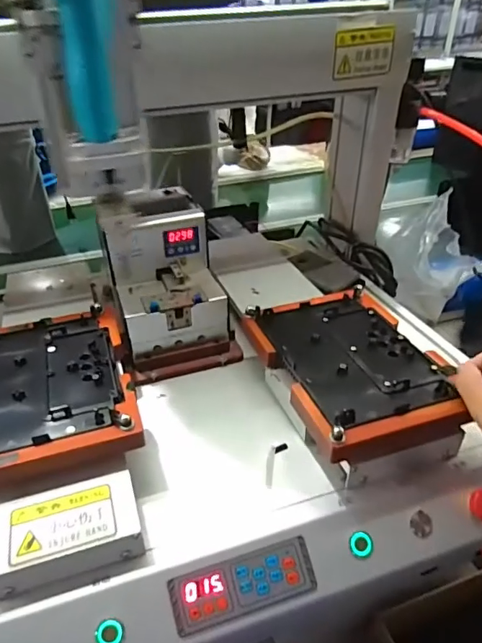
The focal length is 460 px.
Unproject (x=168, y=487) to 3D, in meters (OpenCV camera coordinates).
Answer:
(-0.067, 0.153, 0.412)

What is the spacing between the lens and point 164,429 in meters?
0.470

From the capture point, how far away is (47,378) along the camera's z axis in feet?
1.461

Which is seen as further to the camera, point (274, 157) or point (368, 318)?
point (274, 157)

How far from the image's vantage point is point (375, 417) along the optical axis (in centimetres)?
40.2

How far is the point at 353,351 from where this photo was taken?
1.572 ft

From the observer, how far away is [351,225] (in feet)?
2.447

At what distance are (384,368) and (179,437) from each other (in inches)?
8.51

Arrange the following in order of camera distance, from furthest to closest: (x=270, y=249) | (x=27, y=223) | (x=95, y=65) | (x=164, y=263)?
1. (x=27, y=223)
2. (x=270, y=249)
3. (x=164, y=263)
4. (x=95, y=65)

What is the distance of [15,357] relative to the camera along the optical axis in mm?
464

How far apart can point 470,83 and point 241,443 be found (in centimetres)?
225.6

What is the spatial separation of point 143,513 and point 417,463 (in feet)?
0.831

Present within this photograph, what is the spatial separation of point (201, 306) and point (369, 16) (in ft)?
1.264

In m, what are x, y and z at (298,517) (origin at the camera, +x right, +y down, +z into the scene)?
(0.049, 0.169, 0.391)

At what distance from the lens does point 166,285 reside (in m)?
0.559

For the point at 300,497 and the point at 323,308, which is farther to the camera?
the point at 323,308

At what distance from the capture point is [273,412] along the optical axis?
49.2 centimetres

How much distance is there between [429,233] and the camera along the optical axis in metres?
0.749

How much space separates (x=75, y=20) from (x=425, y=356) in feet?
1.390

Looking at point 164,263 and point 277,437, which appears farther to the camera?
point 164,263

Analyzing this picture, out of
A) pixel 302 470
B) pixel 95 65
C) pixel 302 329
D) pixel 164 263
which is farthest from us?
pixel 164 263

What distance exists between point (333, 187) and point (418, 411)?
0.473 metres

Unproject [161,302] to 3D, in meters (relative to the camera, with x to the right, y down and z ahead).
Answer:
(-0.094, -0.021, 0.535)
